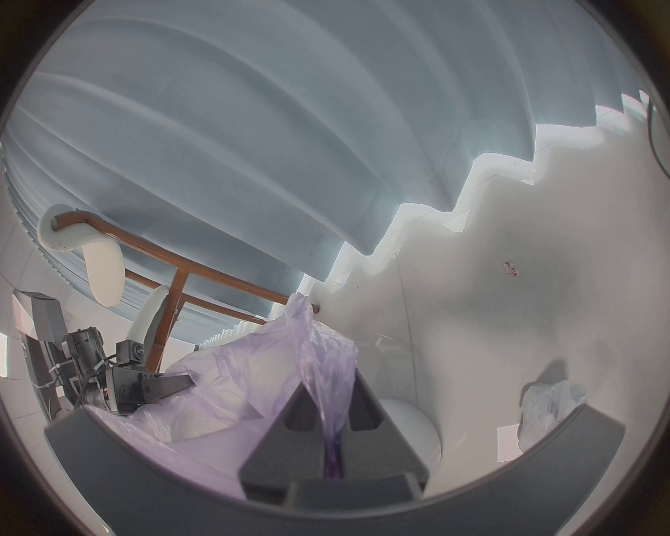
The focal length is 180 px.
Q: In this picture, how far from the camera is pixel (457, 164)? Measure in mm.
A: Approximately 283 mm
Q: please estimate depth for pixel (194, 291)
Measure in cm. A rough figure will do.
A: Approximately 60 cm
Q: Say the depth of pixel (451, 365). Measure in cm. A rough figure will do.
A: Approximately 24 cm
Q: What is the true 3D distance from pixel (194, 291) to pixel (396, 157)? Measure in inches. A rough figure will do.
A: Approximately 31 in
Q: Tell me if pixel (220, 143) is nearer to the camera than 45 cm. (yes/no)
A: Yes
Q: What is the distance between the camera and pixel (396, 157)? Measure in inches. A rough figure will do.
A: Approximately 11 in
